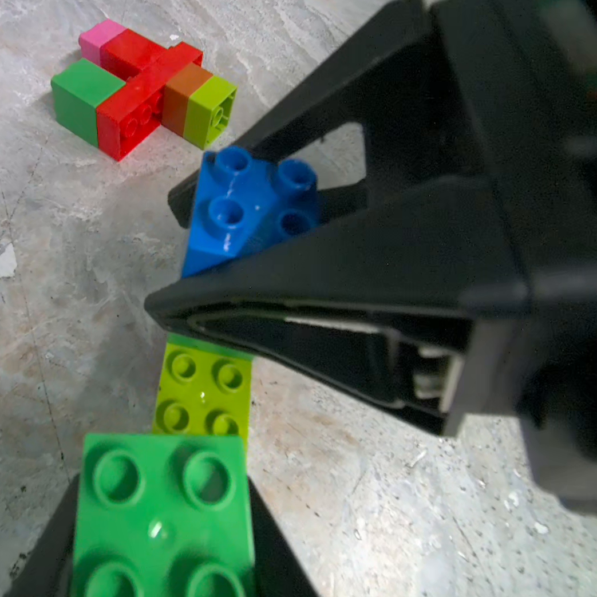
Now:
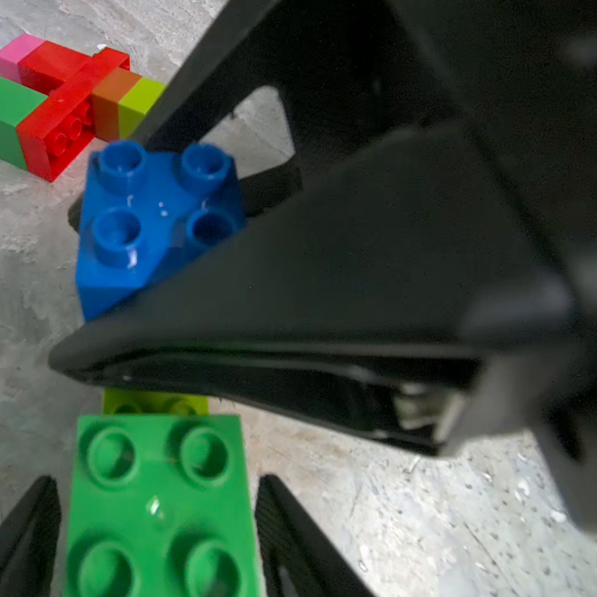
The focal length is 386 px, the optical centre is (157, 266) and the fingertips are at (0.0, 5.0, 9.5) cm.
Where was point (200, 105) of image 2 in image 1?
[298, 128]
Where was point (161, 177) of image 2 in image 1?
[259, 179]
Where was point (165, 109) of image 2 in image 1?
[269, 127]
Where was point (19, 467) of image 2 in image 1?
[73, 402]
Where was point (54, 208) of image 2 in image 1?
[118, 185]
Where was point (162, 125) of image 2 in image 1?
[265, 139]
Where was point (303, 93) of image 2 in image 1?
[382, 131]
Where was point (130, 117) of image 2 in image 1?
[198, 112]
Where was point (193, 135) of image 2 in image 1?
[287, 150]
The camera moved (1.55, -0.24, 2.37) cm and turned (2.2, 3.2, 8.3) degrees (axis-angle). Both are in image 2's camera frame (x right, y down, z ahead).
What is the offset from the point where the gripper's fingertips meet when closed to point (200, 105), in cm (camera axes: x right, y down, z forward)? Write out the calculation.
Match in image 1: (298, 128)
Lens distortion: small
Without the rotation = (298, 128) rotated by (-2.2, -3.2, -8.3) degrees = (253, 130)
Disparity in x = 253 - 200 = 53 px
Pixels from centre = 253 - 157 = 96 px
Depth = (focal length * move right - pixels from centre * move ahead) / disparity = (386 * 1.55 - 96 * 2.37) / 53 = (598.3 - 227.52) / 53 = 370.78 / 53 = 7.0 cm
Right of the camera: about 0.8 cm
Down from the camera: about -2.7 cm
From the fingertips = (right, down, depth) - fingertips = (0.8, -2.7, 7.0) - (0.0, 5.0, 9.5) = (0.8, -7.7, -2.5) cm
If I closed now, would that point be between the fingertips? no
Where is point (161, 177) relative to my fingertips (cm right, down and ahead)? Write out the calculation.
Match in image 1: (259, 179)
Lens distortion: small
Without the rotation = (259, 179) rotated by (-2.2, -3.2, -8.3) degrees = (223, 183)
Disparity in x = 223 - 161 = 62 px
Pixels from centre = 223 - 157 = 66 px
Depth = (focal length * move right - pixels from centre * move ahead) / disparity = (386 * 1.55 - 66 * 2.37) / 62 = (598.3 - 156.42) / 62 = 441.88 / 62 = 7.1 cm
Right of the camera = (x - centre x) * depth / focal length = (161 - 157) * 7.1 / 386 = 0.1 cm
Down from the camera = (y - centre y) * depth / focal length = (177 - 266) * 7.1 / 386 = -1.6 cm
From the fingertips = (right, down, depth) - fingertips = (0.1, -1.6, 7.1) - (0.0, 5.0, 9.5) = (0.1, -6.6, -2.4) cm
If I closed now, would that point be between the fingertips? no
